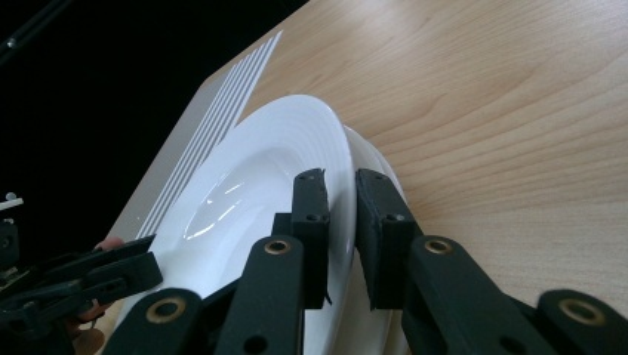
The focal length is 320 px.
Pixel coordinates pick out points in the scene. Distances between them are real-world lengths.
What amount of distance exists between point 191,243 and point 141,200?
379 millimetres

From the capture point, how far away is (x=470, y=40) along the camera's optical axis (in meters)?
0.21

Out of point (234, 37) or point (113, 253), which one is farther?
point (234, 37)

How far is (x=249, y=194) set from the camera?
21.7 centimetres

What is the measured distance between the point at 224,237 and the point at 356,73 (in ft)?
0.59

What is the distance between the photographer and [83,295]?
0.646ft

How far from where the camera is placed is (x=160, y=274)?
218 millimetres

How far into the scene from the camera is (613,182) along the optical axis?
0.380 feet

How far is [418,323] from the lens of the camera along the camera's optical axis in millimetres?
69

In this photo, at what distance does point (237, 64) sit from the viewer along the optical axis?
2.046 ft

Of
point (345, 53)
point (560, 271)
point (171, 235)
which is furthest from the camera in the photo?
point (345, 53)

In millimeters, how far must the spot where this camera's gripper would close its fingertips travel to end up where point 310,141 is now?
56

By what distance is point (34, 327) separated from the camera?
0.18m

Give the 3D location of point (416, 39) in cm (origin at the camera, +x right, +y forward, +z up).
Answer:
(8.2, 25.3, 10.9)

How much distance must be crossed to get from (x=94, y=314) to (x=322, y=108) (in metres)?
0.22

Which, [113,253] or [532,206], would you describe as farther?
[113,253]

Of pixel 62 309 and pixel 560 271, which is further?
pixel 62 309

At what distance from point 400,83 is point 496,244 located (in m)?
0.14

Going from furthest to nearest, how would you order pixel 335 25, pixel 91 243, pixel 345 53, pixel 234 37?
1. pixel 234 37
2. pixel 91 243
3. pixel 335 25
4. pixel 345 53

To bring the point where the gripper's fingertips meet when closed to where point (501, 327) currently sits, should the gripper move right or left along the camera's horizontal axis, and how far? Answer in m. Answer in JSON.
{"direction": "right", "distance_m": 0.020}

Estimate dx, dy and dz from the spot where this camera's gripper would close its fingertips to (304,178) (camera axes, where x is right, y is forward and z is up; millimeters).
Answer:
(-12, -12, 6)

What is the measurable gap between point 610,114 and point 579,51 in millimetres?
43

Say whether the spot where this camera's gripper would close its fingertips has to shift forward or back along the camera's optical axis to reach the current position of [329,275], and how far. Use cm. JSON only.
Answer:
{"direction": "back", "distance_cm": 2.5}

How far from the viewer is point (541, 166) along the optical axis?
0.14 meters

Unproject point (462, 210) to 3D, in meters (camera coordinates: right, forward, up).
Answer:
(0.069, 0.149, -0.016)

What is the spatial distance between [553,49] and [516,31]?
31 mm

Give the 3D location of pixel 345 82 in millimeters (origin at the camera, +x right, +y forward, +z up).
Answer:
(29, 292, 86)
